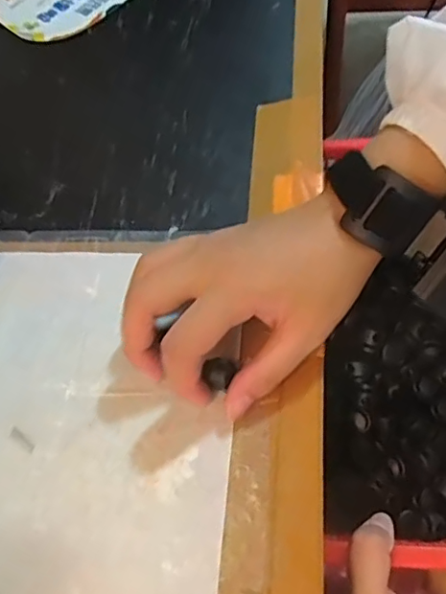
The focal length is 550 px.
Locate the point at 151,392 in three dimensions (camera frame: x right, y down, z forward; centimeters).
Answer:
(-3.8, 5.1, 29.0)

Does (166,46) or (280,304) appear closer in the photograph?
(280,304)

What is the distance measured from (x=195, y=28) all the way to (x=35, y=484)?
1.204 feet

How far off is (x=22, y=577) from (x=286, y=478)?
0.425 feet

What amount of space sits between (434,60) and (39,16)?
0.36 meters

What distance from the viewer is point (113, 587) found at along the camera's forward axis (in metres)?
0.24

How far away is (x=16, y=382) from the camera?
30.0 cm

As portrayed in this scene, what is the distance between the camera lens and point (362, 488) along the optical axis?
0.983ft

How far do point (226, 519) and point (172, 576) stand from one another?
0.03 m

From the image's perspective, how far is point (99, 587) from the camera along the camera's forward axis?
0.783 feet

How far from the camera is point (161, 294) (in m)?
0.27

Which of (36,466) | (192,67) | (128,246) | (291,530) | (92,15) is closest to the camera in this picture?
(291,530)

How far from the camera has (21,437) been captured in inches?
11.16

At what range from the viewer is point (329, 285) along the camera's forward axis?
0.890 feet

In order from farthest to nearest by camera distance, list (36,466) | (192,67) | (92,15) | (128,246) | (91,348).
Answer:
(92,15) → (192,67) → (128,246) → (91,348) → (36,466)

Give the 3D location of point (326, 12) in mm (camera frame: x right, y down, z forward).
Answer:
(189, -511, 1047)

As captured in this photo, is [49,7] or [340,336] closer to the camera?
[340,336]

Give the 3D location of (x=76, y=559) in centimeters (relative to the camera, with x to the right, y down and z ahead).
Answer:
(-6.8, 12.1, 24.7)

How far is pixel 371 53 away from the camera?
154.5cm

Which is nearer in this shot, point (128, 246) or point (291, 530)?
point (291, 530)

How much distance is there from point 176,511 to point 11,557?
79 millimetres

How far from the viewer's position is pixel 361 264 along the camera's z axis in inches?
10.75

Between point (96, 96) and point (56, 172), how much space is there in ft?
0.25
